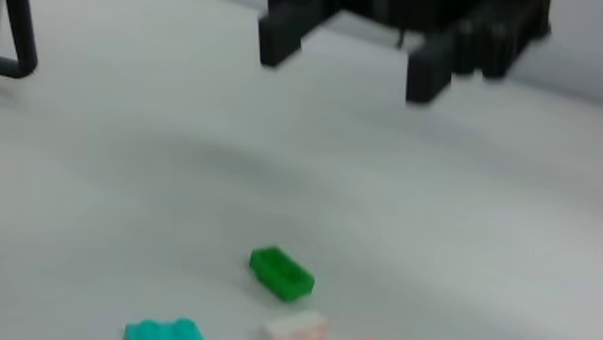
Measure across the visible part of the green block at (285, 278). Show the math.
True size ~ 3.3 cm
Edges: (254, 252), (306, 296)
Size in the image = sqrt((306 - 254)**2 + (296 - 252)**2) = 68 px
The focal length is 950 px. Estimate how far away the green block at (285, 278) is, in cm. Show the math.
Distance = focal length * true size / size in the image = 950 * 3.3 / 68 = 46.1 cm
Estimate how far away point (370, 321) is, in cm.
45.4
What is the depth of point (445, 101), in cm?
73.7
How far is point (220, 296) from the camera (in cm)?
44.9
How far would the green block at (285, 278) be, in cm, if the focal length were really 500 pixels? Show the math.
Distance = focal length * true size / size in the image = 500 * 3.3 / 68 = 24.3 cm
